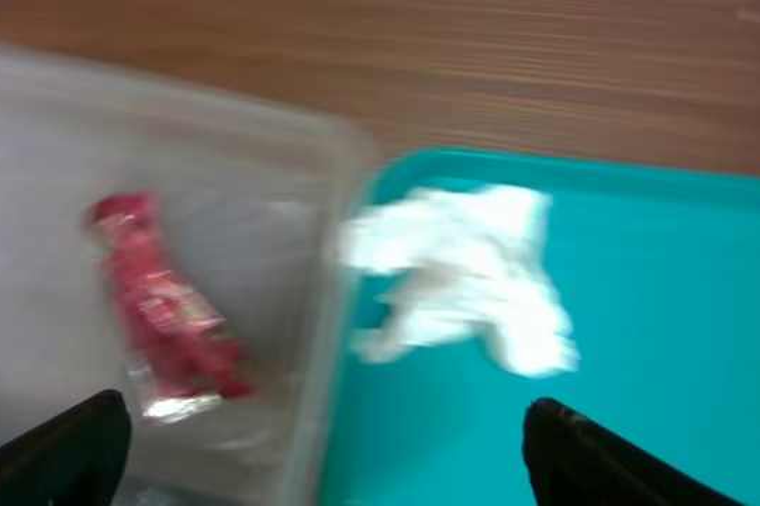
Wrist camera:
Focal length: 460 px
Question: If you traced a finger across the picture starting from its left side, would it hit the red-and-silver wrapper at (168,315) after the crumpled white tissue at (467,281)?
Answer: no

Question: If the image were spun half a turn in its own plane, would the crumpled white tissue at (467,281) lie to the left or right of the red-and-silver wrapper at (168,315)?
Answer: left

